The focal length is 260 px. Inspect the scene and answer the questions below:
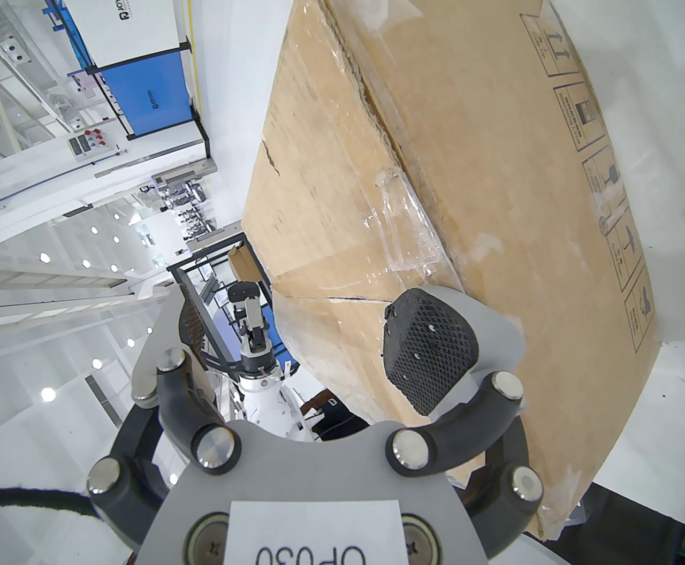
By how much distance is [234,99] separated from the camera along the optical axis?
7.807 ft

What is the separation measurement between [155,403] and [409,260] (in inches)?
3.85

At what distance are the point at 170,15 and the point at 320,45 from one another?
370.4 centimetres

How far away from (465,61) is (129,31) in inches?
147.48

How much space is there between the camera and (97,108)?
3384 millimetres

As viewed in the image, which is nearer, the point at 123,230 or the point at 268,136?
the point at 268,136

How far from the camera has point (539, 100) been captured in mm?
98

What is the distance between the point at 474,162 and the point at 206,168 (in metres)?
4.930

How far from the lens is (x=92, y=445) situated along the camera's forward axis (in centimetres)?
309.0

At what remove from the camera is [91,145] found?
3048mm

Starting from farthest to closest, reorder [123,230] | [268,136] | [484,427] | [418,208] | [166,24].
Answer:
[123,230] > [166,24] > [268,136] > [418,208] > [484,427]

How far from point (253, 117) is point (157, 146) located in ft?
7.240

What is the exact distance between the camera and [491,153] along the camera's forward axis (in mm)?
88

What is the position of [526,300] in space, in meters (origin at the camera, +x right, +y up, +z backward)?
(0.080, -0.013, -0.097)

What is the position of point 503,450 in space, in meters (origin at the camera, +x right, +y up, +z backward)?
(0.051, -0.053, -0.067)

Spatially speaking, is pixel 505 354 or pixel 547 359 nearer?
pixel 505 354

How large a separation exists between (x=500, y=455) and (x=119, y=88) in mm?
4250

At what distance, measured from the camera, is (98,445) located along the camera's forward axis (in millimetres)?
3157

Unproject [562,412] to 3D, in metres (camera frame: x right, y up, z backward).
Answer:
(0.107, -0.066, -0.104)

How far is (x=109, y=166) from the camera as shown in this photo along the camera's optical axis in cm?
315.4

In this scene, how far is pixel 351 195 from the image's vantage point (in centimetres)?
10.7

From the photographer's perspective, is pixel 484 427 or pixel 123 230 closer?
pixel 484 427

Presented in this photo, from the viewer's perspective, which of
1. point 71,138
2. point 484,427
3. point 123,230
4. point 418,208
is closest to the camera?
point 484,427
